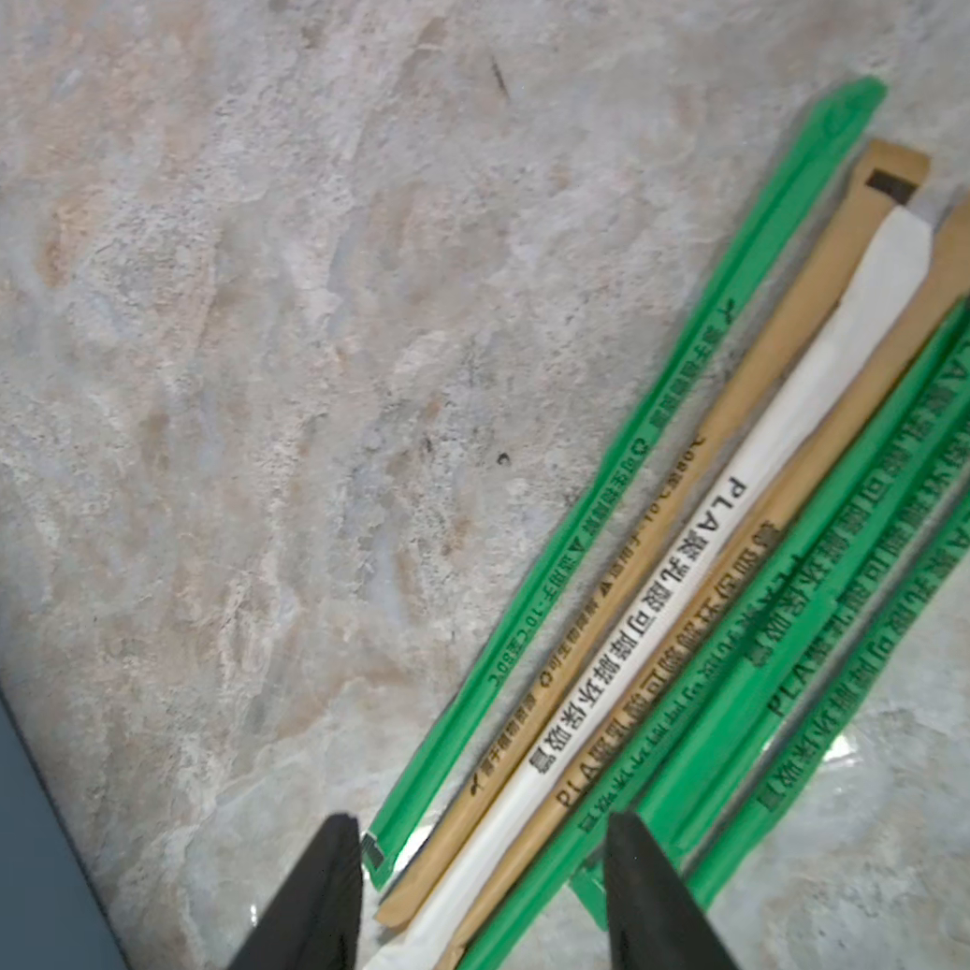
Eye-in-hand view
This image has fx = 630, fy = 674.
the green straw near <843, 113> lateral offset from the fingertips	right by 76 millimetres
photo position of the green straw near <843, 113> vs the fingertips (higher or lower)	higher
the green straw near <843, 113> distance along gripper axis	104 millimetres
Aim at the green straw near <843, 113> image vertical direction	up
